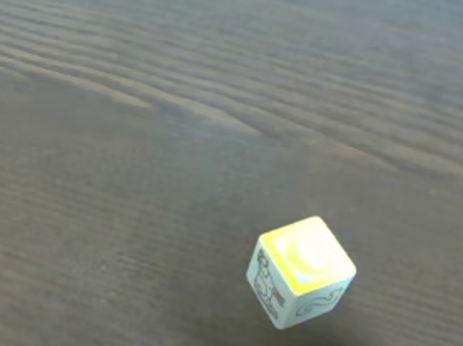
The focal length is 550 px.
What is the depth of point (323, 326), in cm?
22.8
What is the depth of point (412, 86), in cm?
33.0
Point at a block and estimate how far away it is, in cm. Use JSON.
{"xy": [301, 269], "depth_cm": 20.8}
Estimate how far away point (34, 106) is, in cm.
29.3
